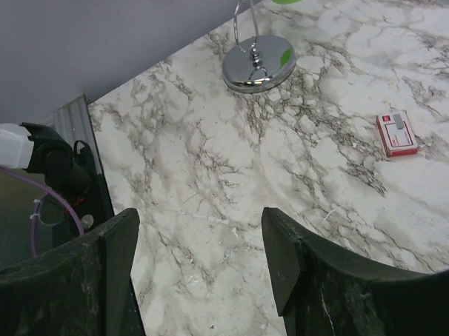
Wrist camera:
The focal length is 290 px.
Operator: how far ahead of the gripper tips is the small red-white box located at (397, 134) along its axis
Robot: about 22.0cm
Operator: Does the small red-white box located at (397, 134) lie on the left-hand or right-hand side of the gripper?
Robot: right
